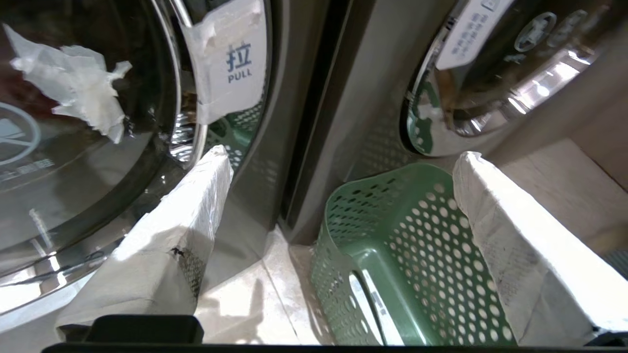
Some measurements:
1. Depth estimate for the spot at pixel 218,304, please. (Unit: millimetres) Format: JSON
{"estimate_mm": 675}
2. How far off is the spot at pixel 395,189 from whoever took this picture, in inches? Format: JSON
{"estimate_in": 25.2}
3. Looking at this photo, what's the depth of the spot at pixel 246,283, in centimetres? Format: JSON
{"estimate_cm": 70.9}
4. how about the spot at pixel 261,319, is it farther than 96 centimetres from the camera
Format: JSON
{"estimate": false}
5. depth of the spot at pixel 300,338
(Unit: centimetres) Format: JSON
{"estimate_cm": 66.8}
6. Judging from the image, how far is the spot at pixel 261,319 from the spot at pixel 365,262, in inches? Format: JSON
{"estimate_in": 10.8}
